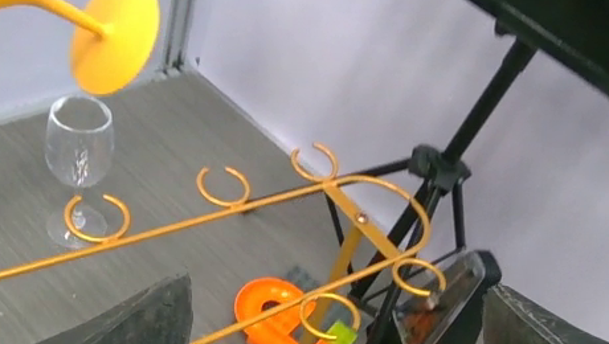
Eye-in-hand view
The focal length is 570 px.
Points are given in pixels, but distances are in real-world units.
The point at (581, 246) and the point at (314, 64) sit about 46.6 cm from each other.
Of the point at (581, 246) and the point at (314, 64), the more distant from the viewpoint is the point at (314, 64).
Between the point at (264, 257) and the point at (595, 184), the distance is 43.1 cm.
